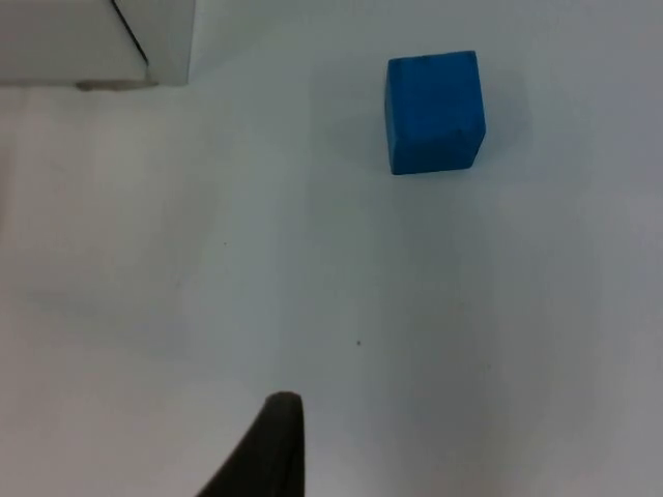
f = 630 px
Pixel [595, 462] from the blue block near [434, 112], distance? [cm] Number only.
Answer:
20.5
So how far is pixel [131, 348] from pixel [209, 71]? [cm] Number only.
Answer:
18.6
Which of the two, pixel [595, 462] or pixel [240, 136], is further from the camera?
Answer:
pixel [240, 136]
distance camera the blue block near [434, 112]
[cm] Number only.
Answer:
34.3
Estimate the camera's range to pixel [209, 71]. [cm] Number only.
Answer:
41.6
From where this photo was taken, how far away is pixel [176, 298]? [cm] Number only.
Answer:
37.4
